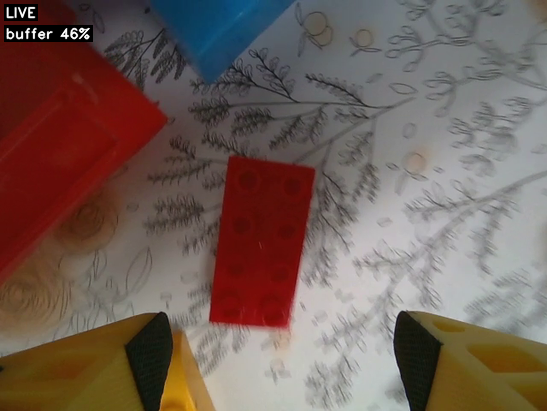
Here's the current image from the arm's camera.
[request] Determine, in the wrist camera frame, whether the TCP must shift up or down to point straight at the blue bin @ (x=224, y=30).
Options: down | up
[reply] up
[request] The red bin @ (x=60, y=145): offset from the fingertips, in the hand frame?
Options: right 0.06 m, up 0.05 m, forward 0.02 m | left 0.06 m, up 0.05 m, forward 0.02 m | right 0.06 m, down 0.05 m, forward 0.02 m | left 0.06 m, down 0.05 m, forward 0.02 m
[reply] left 0.06 m, up 0.05 m, forward 0.02 m
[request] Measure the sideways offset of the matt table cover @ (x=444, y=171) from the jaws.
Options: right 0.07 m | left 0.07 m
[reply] right 0.07 m
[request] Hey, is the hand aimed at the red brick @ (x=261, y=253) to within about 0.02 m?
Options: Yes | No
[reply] Yes
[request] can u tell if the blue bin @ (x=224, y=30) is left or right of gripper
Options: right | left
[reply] left
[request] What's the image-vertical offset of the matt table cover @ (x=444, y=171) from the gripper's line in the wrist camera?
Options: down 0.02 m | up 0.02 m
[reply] up 0.02 m
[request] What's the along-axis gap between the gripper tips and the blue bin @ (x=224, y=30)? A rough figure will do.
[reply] 0.02 m
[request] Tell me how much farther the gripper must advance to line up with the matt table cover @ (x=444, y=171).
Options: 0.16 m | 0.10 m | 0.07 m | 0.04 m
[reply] 0.07 m
